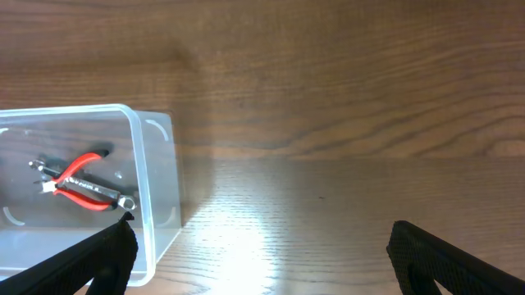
the container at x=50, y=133 lateral displacement from the fingertips (centimeters; count left as positive) = 29.4
jaw tips to the container forward along the gripper's axis (centimeters) = 26.7
